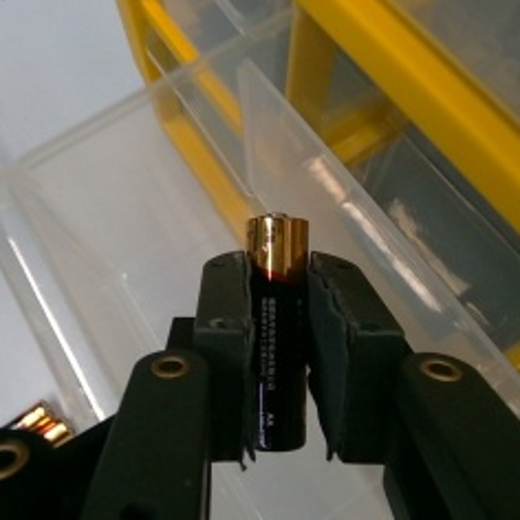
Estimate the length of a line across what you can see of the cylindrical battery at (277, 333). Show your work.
Physical size: about 4.5 cm
Endpoints: (277, 214), (277, 450)
Size in pixels = 450 - 214 = 236 px
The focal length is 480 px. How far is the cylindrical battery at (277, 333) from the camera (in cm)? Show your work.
Distance = focal length * physical size / size in pixels = 480 * 4.5 / 236 = 9.2 cm
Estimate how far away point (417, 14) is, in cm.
10.0
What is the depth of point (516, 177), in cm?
9.1
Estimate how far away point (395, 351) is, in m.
0.070
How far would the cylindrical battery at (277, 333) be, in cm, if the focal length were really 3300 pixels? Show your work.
Distance = focal length * physical size / size in pixels = 3300 * 4.5 / 236 = 62.9 cm
